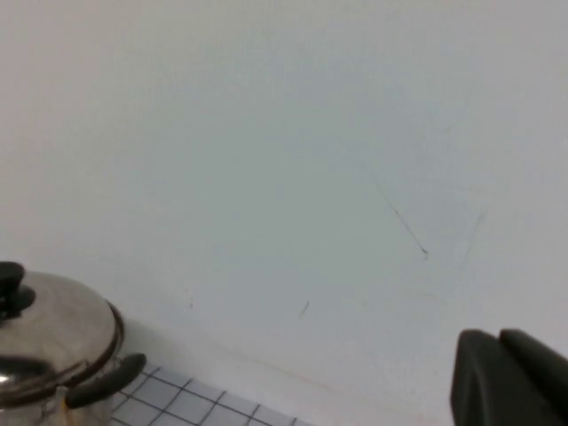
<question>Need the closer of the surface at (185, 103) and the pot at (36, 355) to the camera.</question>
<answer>The pot at (36, 355).</answer>
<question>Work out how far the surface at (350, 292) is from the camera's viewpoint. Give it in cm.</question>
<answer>Approx. 59.5 centimetres.</answer>
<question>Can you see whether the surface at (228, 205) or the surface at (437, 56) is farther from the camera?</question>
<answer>The surface at (228, 205).</answer>
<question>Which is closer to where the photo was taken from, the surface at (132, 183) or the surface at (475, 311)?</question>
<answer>The surface at (475, 311).</answer>
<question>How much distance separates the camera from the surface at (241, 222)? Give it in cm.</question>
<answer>Approx. 61.6 centimetres.</answer>
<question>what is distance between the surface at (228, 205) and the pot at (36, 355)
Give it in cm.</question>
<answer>Approx. 24.8 centimetres.</answer>
